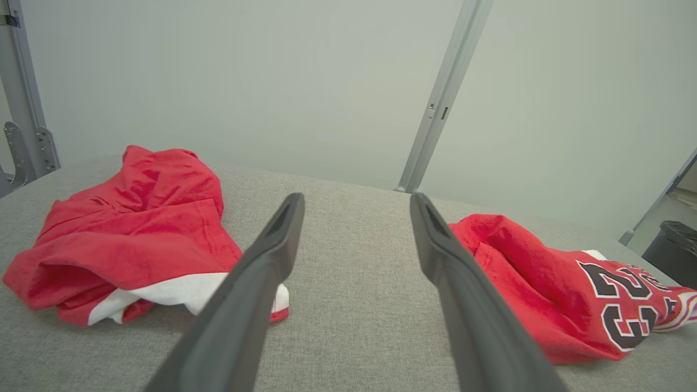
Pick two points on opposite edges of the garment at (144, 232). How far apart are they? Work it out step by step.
Real span ~ 18.0 cm
Endpoints: (77, 323), (199, 160)
Span in the image = sqrt((199 - 77)**2 + (323 - 160)**2) = 204 px
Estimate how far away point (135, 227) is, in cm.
22.3
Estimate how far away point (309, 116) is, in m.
0.701
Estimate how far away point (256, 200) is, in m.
0.356
